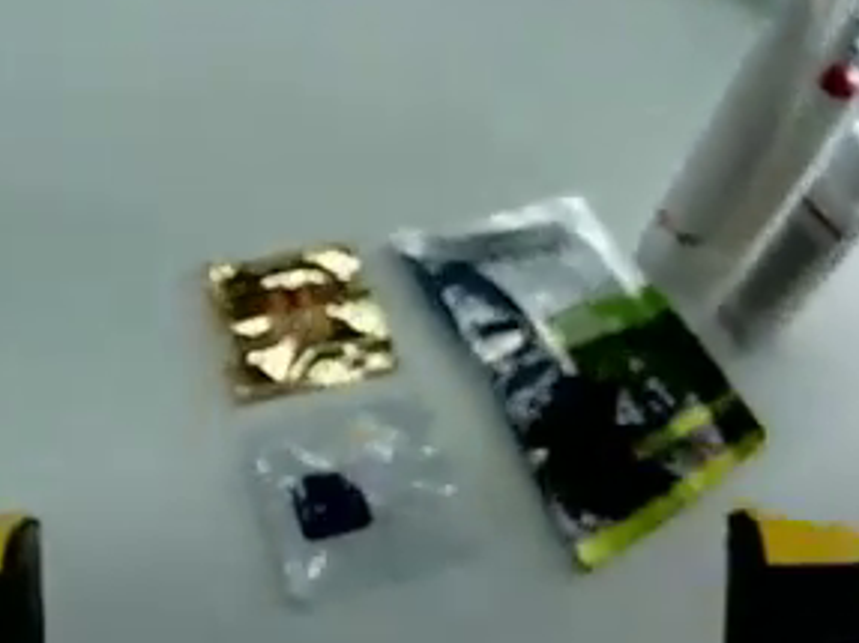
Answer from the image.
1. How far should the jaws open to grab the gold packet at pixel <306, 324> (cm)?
Approximately 6 cm.
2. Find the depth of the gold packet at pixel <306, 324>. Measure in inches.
Approximately 9 in.
